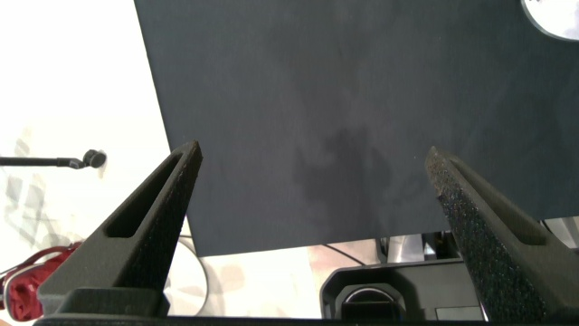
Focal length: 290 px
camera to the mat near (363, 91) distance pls 40.1 cm
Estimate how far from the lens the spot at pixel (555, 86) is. 36.2 cm
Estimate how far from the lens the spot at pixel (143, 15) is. 44.4 cm
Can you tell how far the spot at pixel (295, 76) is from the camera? 41.5 cm
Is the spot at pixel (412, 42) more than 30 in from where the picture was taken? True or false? false
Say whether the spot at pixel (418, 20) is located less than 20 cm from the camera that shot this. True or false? false
